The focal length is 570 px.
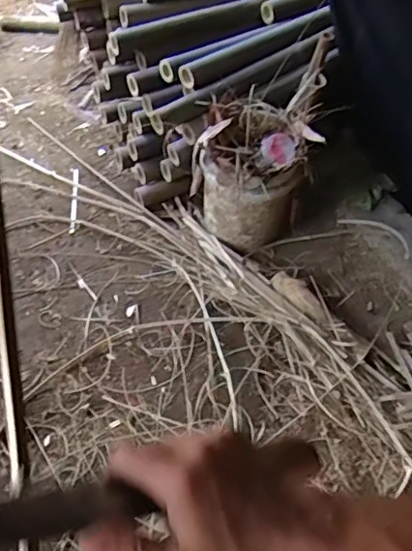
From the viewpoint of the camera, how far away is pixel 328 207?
2014mm

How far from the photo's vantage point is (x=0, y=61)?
246.1 cm

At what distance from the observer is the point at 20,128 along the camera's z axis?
85.77 inches

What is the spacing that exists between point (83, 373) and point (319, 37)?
118.8 cm

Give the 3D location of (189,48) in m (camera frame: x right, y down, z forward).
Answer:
(-0.054, -0.710, 1.806)

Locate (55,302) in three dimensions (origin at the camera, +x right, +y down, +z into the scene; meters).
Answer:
(-0.467, 0.084, 1.750)

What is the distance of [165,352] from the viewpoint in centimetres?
164.6

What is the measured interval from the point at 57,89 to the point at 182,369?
1.47 m

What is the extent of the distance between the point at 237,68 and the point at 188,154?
28.9 cm

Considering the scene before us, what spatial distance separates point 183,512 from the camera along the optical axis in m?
0.33

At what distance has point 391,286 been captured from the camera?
71.39 inches

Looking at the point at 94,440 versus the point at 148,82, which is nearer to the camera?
the point at 94,440

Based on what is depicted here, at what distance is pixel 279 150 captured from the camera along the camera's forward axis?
5.039ft

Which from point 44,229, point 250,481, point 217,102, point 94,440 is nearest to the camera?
point 250,481

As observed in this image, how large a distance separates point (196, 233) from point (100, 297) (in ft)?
1.28

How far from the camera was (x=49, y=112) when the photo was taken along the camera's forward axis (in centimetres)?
230.2

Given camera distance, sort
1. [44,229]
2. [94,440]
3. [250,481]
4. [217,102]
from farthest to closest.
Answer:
[44,229]
[217,102]
[94,440]
[250,481]

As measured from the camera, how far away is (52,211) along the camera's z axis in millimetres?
1966

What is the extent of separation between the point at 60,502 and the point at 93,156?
191.8cm

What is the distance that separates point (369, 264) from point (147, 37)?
1.02 metres

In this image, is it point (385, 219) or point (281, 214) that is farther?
point (385, 219)

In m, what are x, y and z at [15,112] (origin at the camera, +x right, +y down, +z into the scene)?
(-0.757, -0.647, 2.250)

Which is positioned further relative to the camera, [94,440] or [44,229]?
[44,229]
